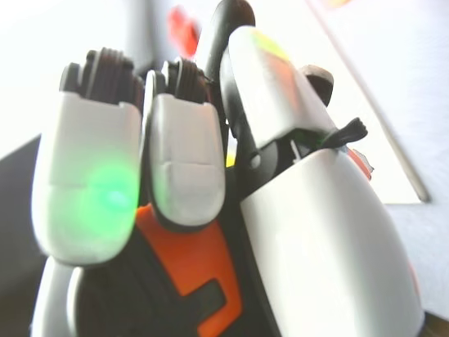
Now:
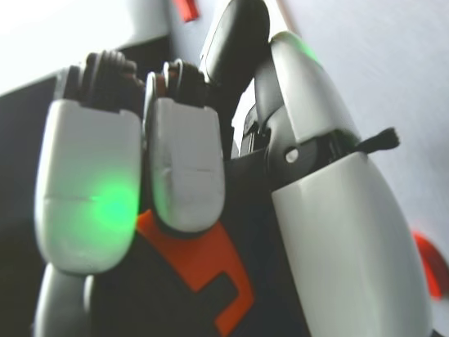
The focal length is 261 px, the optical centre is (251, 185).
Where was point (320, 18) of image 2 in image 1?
[415, 65]
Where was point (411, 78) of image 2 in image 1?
out of view
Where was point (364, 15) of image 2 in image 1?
out of view
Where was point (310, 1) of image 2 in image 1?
[404, 49]
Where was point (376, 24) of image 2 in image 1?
out of view
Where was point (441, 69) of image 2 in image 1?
out of view
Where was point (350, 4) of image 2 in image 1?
out of view
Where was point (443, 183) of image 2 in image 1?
out of view
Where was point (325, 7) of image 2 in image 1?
[424, 57]
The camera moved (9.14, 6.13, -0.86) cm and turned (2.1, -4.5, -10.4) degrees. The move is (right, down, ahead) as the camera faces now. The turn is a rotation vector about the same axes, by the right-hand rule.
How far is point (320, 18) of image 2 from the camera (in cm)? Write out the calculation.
In image 1: (415, 65)
Lens distortion: too large to triangulate
Depth by eye ≈ 17.4 cm
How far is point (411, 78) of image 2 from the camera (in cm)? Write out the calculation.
In image 1: out of view, so can't triangulate
Depth by eye ≈ 14.0 cm
